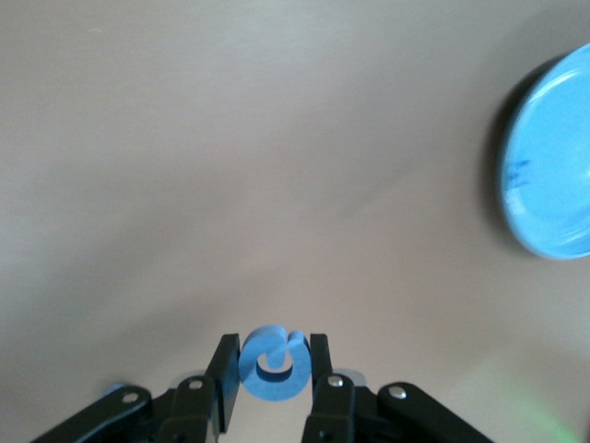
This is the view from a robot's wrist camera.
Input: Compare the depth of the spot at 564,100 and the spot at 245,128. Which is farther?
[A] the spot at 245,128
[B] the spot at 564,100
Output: B
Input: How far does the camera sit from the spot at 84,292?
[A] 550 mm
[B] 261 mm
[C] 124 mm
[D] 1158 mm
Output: B
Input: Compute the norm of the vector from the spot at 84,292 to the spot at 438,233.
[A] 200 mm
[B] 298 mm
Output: B
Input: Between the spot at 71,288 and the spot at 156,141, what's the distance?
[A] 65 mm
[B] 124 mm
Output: B
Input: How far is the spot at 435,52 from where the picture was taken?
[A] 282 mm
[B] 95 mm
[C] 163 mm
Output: A
